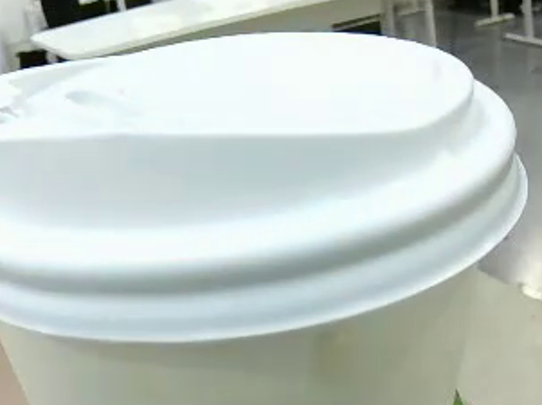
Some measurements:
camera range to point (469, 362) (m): 1.6
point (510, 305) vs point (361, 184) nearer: point (361, 184)
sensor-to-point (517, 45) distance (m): 4.2
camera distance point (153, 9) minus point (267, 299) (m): 1.8
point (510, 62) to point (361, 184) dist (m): 4.2
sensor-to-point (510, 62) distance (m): 3.9
